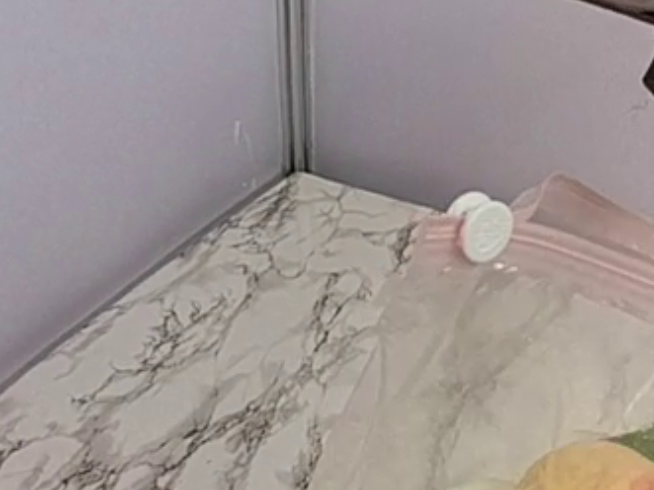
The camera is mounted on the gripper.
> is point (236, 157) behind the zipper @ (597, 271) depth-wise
Yes
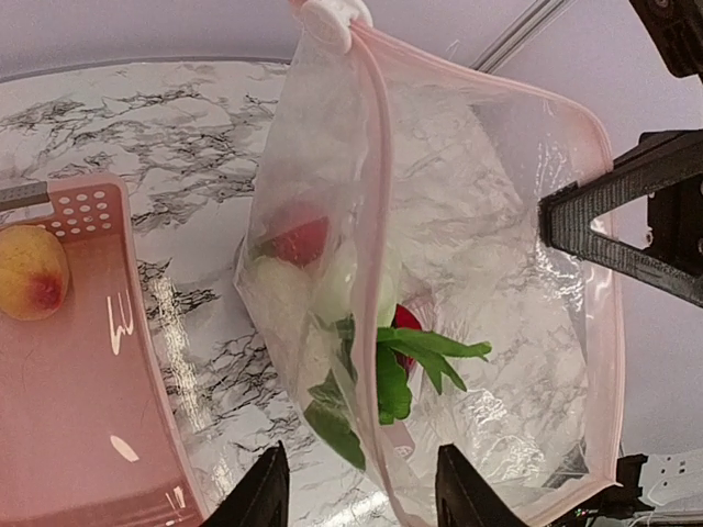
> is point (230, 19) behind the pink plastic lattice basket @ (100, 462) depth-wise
Yes
